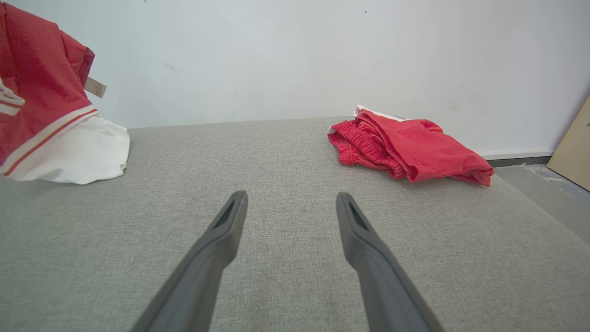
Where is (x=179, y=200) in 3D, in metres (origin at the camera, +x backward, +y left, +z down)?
(-0.234, 0.116, 0.036)

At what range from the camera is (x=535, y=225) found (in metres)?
0.21

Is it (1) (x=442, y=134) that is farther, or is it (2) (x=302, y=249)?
(1) (x=442, y=134)

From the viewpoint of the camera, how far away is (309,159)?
0.30 metres

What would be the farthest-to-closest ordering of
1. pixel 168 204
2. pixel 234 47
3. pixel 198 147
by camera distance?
pixel 234 47
pixel 198 147
pixel 168 204

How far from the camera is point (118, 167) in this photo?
28.0cm

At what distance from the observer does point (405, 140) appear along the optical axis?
0.875 ft

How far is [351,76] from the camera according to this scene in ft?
2.23

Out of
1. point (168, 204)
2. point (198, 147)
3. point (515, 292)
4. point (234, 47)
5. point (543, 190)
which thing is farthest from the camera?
point (543, 190)

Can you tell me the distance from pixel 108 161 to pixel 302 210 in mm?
250

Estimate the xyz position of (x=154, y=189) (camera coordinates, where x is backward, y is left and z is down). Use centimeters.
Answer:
(-24.8, 15.1, 2.7)

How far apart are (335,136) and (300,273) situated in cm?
21.7

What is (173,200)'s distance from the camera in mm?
234

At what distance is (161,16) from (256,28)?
24.4cm

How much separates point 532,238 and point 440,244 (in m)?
0.10

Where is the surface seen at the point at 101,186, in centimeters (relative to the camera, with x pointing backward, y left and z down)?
(-25.6, 21.9, 2.5)

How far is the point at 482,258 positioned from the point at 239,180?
0.790 feet

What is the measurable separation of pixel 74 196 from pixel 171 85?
503 millimetres

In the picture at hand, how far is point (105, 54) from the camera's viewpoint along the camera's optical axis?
0.60 m

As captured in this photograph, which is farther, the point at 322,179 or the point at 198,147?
the point at 198,147

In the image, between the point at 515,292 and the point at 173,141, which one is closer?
the point at 515,292

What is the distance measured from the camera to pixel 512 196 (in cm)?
24.9

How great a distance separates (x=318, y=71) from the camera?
0.67m
